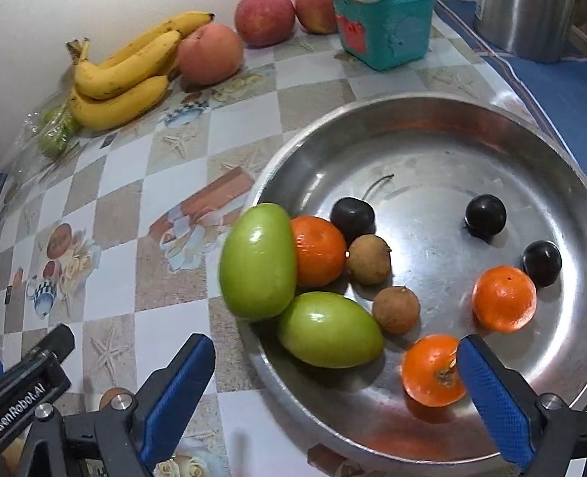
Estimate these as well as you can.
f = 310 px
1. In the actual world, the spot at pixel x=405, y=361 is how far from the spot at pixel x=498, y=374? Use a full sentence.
Taking depth into account, the spot at pixel x=405, y=361 and the spot at pixel x=498, y=374 are 2.6 inches apart.
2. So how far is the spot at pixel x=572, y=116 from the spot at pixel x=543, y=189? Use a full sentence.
As the crow flies, the spot at pixel x=572, y=116 to the spot at pixel x=543, y=189 is 5.2 inches.
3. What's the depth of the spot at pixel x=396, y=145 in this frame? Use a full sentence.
The distance from the camera to the spot at pixel x=396, y=145 is 8.1 inches.
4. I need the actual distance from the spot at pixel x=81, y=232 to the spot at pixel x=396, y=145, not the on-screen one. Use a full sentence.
The 3D distance between the spot at pixel x=81, y=232 and the spot at pixel x=396, y=145 comes to 11.8 inches.
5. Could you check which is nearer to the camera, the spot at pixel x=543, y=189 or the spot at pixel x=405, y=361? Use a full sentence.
Looking at the spot at pixel x=543, y=189 and the spot at pixel x=405, y=361, what sits nearer the lens is the spot at pixel x=405, y=361.
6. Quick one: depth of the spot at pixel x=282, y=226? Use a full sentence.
The picture puts the spot at pixel x=282, y=226 at a depth of 5.4 inches.
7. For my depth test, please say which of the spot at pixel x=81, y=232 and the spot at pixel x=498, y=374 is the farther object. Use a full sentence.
Of the spot at pixel x=81, y=232 and the spot at pixel x=498, y=374, the one farther from the camera is the spot at pixel x=81, y=232.
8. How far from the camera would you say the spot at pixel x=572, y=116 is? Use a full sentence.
The z-distance from the camera to the spot at pixel x=572, y=116 is 7.4 inches.
